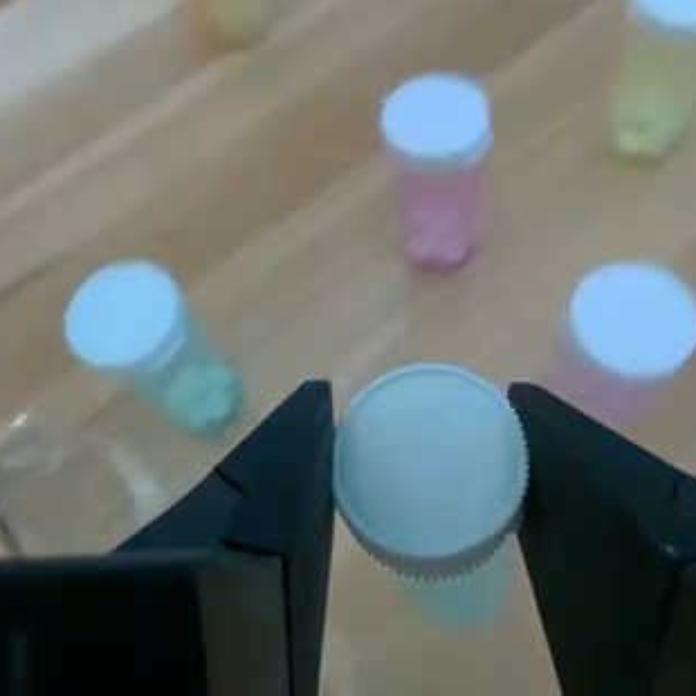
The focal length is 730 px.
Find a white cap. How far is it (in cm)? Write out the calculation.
Pixel: (432, 465)
Edge pixels: (429, 364), (429, 575)
Size in pixels = 575 − 364 = 211 px
Real size ≈ 2.7 cm
Distance from the camera = focal length × real size ÷ size in pixels = 730 × 2.7 ÷ 211 = 9.3 cm
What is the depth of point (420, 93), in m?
0.18
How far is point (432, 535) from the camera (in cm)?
9.0
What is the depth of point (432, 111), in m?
0.18
